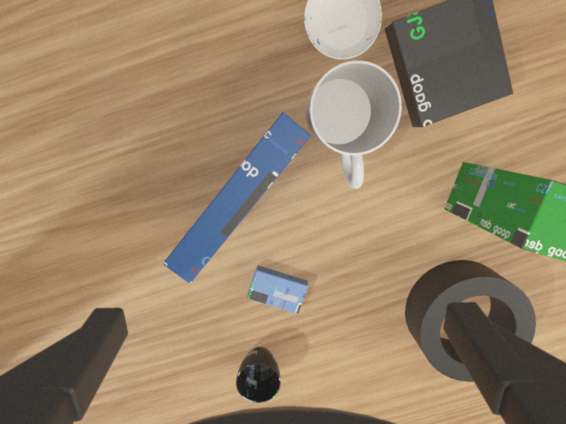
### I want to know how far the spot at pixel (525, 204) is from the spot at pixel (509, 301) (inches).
5

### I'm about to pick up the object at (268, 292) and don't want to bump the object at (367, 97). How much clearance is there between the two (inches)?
5

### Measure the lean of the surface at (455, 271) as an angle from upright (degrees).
0

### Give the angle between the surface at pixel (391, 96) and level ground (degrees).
89

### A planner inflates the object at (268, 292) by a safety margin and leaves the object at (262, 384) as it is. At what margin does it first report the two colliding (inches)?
2

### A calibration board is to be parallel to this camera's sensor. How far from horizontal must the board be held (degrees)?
13

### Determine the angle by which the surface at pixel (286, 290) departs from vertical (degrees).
90

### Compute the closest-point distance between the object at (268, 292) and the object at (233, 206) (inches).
2

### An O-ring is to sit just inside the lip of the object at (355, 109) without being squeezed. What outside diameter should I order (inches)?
3

